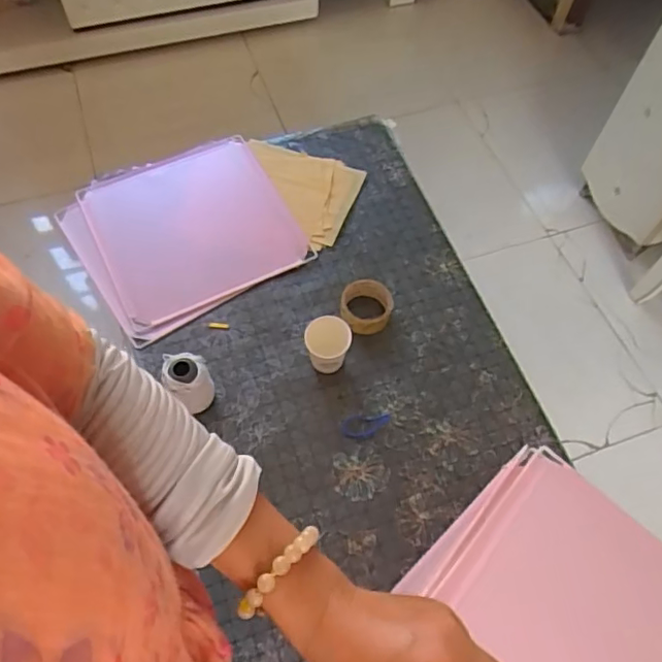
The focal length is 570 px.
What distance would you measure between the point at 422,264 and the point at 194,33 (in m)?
1.462

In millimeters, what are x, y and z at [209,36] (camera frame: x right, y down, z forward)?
(-437, -1062, 2066)

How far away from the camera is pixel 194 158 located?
46.51 inches

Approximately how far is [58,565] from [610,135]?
179.9 centimetres

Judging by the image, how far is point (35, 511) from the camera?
180 mm

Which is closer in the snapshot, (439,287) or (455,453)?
(455,453)

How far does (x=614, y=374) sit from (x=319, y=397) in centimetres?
95.1

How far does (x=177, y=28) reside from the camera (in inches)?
78.35

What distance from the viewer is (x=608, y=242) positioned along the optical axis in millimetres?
1741

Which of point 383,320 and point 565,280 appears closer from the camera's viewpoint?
point 383,320

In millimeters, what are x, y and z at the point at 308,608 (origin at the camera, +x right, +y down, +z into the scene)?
(-12, 156, 321)

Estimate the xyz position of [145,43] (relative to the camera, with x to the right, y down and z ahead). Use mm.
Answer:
(-666, -1033, 2062)

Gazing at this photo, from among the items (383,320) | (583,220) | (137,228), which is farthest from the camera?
(583,220)

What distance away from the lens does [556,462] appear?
0.606m

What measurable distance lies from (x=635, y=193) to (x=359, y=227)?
959 mm

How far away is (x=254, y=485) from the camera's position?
0.345 metres

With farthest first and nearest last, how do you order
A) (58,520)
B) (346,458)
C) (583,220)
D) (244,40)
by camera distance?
(244,40) → (583,220) → (346,458) → (58,520)

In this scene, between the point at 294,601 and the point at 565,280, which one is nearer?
the point at 294,601

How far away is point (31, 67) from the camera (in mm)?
2019

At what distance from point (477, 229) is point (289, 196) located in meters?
0.762

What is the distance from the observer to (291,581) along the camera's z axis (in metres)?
0.322

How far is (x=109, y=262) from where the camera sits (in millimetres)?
1130

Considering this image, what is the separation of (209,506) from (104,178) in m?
1.002
